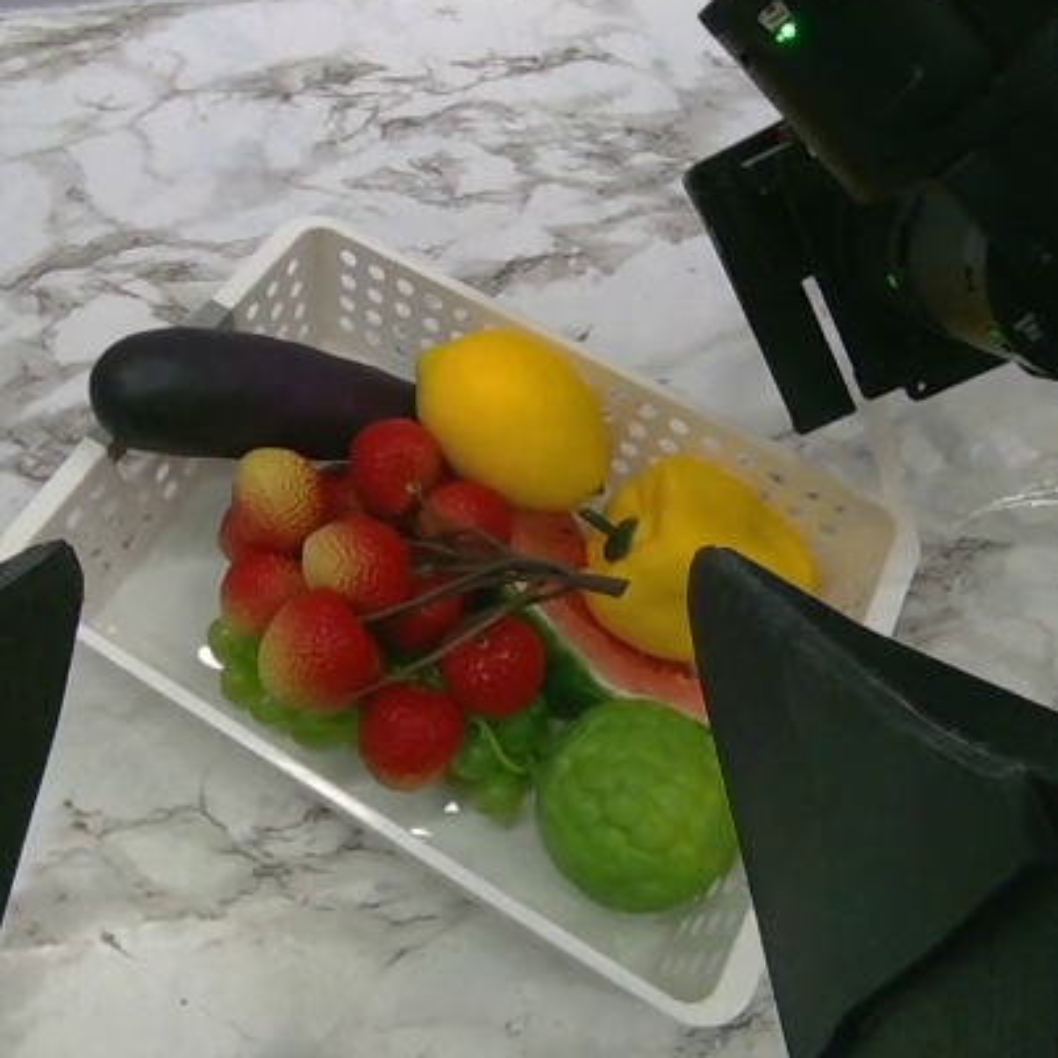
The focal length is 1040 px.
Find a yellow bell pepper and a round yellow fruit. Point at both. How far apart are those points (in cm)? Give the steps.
Yellow bell pepper: pixel (680, 506), depth ≈ 40.5 cm
Round yellow fruit: pixel (506, 406), depth ≈ 40.4 cm
Gap across the image ≈ 7.9 cm
Depth gap = 40.5 - 40.4 = 0.1 cm
Total distance = sqrt(gap across the image^2 + depth gap^2) = sqrt(7.9^2 + 0.1^2) = 7.9 cm
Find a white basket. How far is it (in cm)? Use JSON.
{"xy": [138, 517], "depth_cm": 44.1}
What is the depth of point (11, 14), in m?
0.641
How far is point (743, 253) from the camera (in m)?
0.336
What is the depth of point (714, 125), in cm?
62.5
